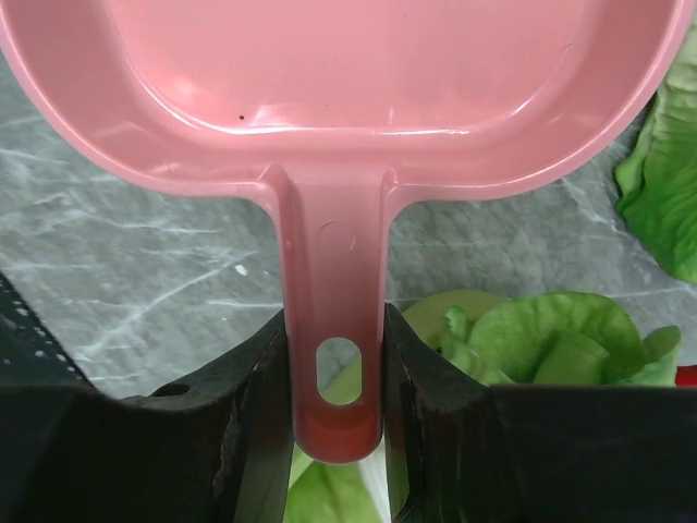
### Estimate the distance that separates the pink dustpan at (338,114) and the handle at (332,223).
1.3 inches.

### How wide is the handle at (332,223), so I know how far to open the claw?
1.0 inches.

